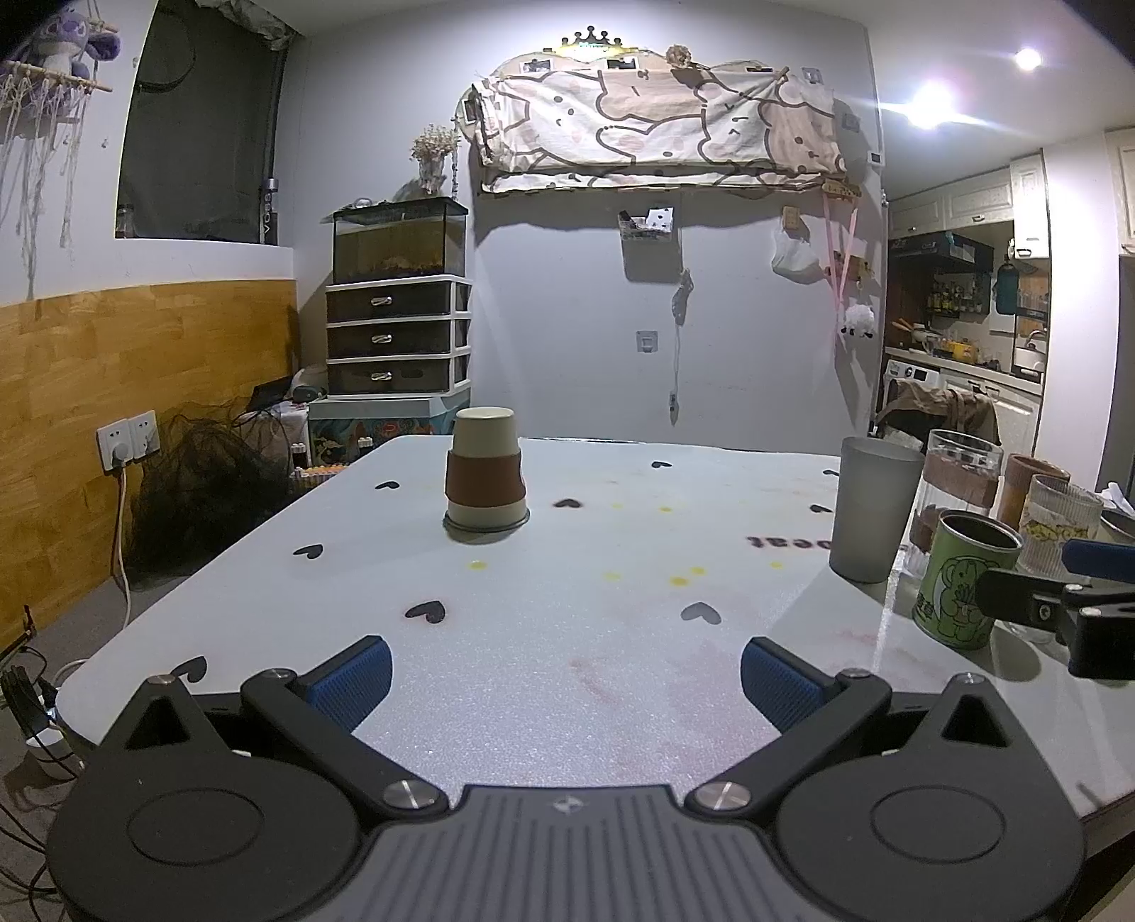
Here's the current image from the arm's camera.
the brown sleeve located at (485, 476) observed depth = 18.3 inches
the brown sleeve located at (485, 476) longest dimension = 2.7 inches
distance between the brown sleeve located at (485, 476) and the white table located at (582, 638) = 7.7 inches
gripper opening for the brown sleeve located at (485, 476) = 1.7 inches
